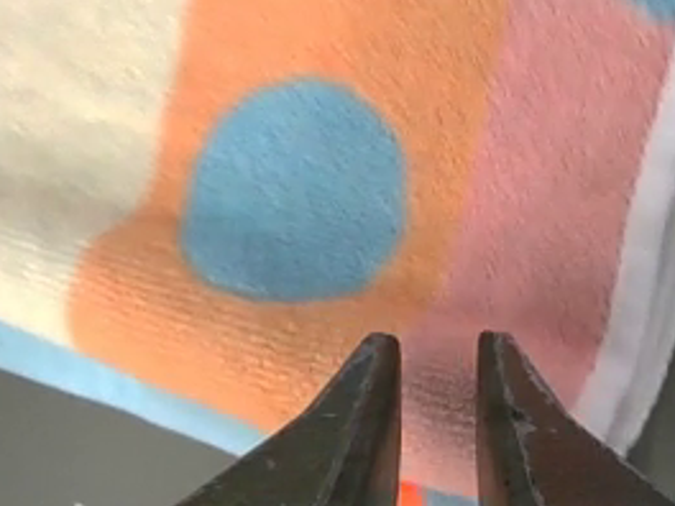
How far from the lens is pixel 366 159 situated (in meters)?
0.17

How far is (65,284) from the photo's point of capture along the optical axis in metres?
0.19

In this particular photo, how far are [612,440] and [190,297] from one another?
76 millimetres

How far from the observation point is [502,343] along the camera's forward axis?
13.6 cm

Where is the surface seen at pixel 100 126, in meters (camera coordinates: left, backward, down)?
(0.045, -0.201, -0.025)

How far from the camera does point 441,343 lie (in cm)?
16.2

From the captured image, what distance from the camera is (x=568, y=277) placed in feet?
0.52

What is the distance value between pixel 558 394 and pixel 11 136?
123 millimetres

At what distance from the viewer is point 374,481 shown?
9.9 cm

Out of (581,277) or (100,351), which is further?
(100,351)

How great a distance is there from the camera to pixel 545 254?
0.16 m

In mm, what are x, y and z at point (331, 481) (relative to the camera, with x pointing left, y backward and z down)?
(0, -91, 20)

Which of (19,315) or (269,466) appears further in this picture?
(19,315)

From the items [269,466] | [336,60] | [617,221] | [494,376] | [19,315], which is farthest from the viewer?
[19,315]

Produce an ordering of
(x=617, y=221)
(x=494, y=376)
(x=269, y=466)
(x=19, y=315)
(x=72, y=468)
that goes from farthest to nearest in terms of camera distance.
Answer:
(x=72, y=468) → (x=19, y=315) → (x=617, y=221) → (x=494, y=376) → (x=269, y=466)

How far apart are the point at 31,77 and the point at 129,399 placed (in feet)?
0.22

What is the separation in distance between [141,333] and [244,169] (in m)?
0.03

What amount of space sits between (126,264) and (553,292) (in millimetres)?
77

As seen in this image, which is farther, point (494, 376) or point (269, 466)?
point (494, 376)

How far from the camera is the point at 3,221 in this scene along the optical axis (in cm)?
20.1

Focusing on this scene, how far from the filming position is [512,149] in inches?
6.34

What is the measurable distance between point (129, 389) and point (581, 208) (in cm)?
10.2

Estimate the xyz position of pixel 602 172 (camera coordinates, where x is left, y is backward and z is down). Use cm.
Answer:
(-4.1, -15.2, -1.2)
